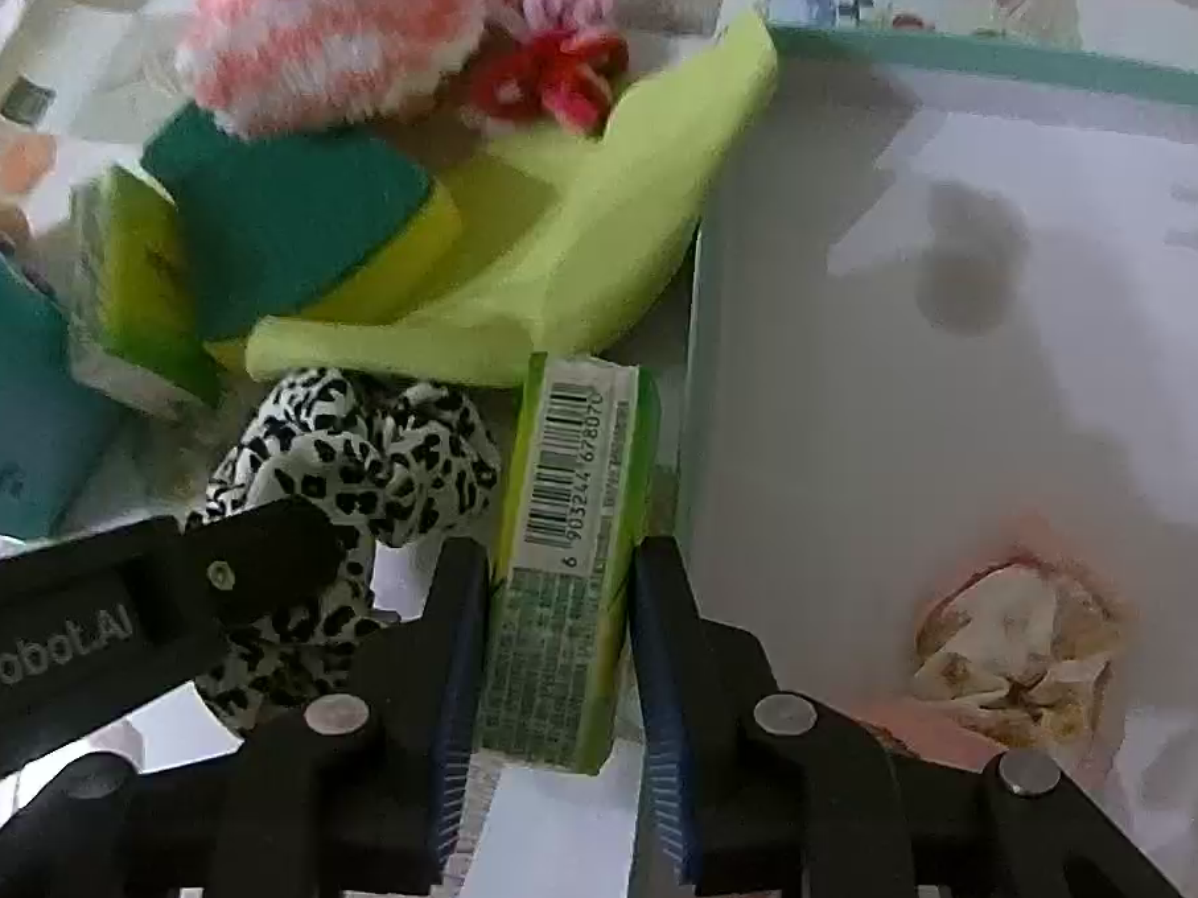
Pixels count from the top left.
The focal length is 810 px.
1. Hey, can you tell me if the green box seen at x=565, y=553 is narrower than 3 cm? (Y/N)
Y
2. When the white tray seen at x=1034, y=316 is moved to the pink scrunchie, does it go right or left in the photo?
left
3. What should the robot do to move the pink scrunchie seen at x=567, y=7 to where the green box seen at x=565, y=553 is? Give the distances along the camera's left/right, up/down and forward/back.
left 0.3 cm, down 12.9 cm, back 10.9 cm
